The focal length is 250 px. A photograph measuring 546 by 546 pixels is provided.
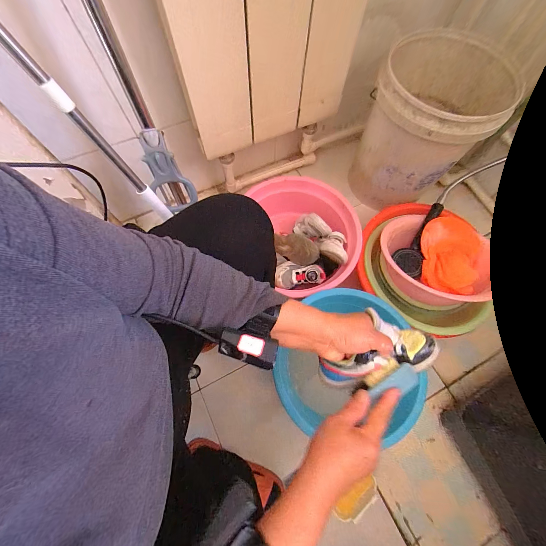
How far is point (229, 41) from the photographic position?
24.90 inches

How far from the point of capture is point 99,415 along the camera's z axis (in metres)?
0.189

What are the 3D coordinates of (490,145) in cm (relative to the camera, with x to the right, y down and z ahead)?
(65.3, -38.4, 74.5)

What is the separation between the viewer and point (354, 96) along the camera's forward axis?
3.045 feet

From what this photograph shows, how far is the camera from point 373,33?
0.695m

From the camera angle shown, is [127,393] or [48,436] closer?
[48,436]

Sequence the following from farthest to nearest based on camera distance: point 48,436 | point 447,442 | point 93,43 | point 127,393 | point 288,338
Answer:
point 447,442 → point 93,43 → point 288,338 → point 127,393 → point 48,436

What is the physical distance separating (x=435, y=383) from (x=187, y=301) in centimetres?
74.0

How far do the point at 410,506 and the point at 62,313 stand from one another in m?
0.829

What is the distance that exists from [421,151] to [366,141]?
0.591 ft

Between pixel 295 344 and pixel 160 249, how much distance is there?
0.205 m

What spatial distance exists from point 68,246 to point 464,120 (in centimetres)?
71.8

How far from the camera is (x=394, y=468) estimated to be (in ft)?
2.031

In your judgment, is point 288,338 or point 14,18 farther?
point 14,18

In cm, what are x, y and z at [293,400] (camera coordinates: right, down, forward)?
(4.4, 27.9, 54.3)

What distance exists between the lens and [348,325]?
0.323 m

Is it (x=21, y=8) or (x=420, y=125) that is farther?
(x=420, y=125)

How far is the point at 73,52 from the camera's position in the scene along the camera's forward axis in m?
0.443

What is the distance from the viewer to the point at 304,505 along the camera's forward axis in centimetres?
24.3

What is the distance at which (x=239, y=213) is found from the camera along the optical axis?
0.391 metres

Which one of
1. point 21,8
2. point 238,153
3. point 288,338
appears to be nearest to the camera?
point 288,338

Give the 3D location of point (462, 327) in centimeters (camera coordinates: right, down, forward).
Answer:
(47.1, 13.5, 61.6)

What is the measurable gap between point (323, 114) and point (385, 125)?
17.0 centimetres
